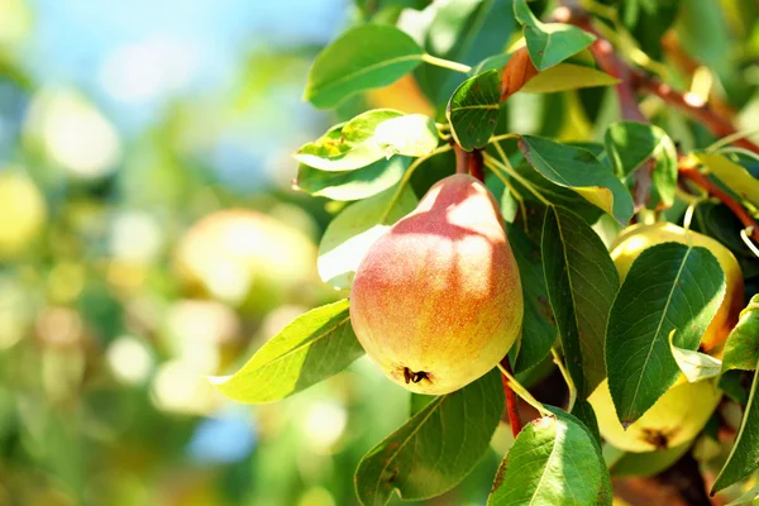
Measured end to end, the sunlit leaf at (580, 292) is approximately 7.6cm.
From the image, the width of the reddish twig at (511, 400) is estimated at 0.5cm.
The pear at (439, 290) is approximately 6.5cm in width.
